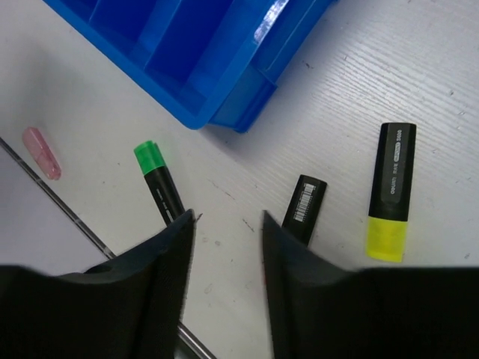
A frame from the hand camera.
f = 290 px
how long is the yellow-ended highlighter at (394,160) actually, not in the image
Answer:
Approximately 10.4 centimeters.
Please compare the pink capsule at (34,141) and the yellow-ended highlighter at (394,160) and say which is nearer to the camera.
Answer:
The yellow-ended highlighter is closest.
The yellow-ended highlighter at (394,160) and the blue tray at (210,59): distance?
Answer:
I'd say 18.9 centimeters.
